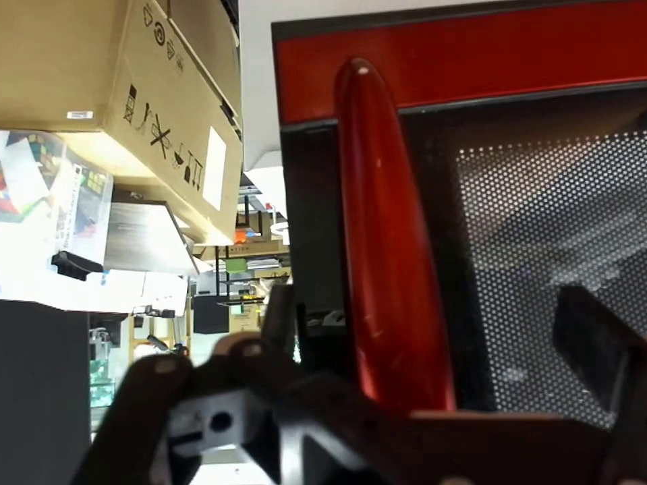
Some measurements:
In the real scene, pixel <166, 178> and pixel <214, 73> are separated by 38.5 cm, point to point.
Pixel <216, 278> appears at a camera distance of 349.4 cm.
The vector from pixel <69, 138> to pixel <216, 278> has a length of 263.3 cm.
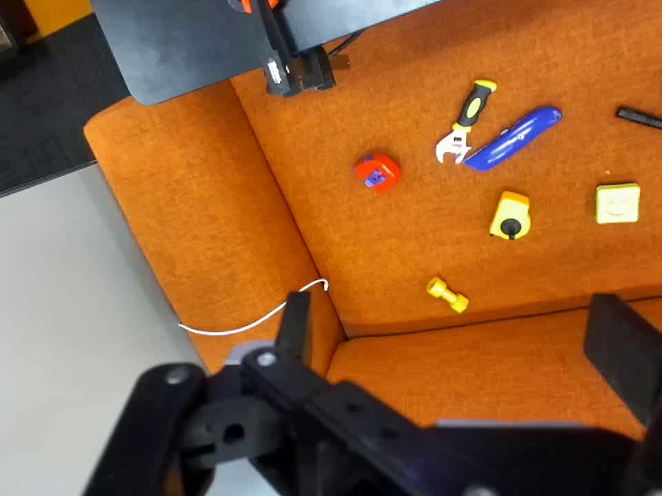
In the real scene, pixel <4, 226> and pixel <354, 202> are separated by 47.0 cm, point to point.
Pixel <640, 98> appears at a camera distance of 59.1 cm.
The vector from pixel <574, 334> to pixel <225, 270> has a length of 52.2 cm.
